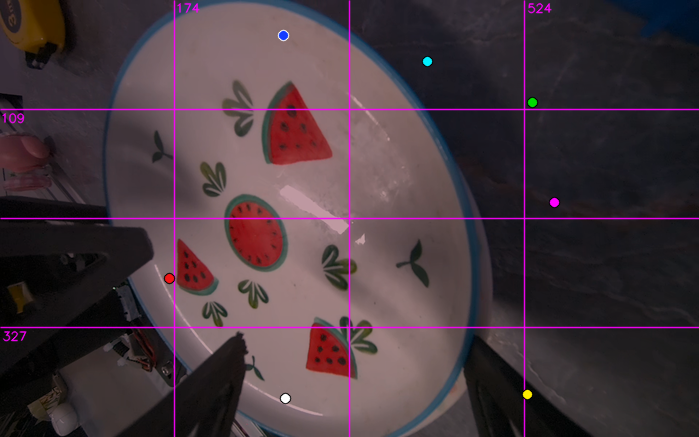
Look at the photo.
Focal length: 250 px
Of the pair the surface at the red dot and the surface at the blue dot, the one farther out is the surface at the red dot.
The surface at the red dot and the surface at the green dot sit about 0.216m from each other.
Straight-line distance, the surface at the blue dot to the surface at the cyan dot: 0.059m.
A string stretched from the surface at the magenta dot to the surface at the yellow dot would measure 0.065m.
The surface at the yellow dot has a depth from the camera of 0.065m.
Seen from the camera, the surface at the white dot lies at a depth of 0.144m.
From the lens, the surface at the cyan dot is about 0.103m away.
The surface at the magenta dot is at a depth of 0.095m.
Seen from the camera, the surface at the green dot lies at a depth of 0.092m.
